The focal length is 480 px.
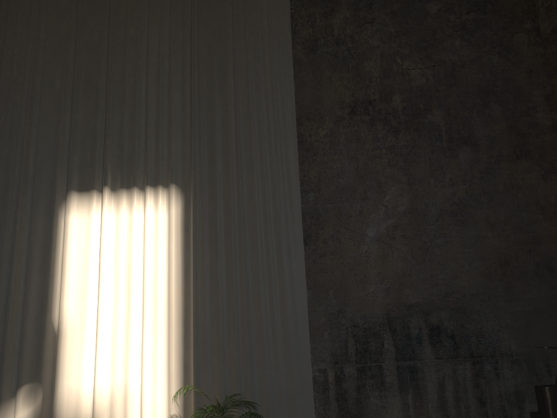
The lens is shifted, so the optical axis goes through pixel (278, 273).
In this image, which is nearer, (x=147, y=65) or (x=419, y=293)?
(x=419, y=293)

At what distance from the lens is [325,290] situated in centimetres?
689

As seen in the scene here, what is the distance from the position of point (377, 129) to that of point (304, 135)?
44.1 inches

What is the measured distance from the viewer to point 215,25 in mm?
7864

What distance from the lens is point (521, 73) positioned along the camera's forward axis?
744cm

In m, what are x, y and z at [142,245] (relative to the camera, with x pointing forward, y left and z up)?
(7.14, 2.03, 0.42)

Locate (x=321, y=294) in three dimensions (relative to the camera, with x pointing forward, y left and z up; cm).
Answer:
(688, -62, -30)

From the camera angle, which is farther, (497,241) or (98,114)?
(98,114)

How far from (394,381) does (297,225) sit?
2.58 metres

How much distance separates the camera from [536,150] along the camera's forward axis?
7.14 meters

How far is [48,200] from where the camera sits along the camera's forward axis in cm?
738

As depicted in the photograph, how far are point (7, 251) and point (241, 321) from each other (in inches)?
148

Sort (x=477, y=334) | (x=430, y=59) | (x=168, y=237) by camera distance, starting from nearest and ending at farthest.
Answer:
(x=477, y=334) < (x=168, y=237) < (x=430, y=59)

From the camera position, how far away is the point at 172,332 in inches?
264

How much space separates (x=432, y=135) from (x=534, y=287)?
269 cm

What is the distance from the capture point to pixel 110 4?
26.7 feet

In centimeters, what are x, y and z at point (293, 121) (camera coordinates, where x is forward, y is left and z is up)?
(739, -23, 236)

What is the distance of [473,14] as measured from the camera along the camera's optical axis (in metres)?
7.74

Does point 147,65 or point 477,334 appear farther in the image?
point 147,65

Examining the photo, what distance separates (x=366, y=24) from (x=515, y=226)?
4.06 meters

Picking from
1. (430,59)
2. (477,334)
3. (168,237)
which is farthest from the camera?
(430,59)

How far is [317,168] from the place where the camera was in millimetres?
7330

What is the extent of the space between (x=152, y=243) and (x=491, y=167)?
17.0ft
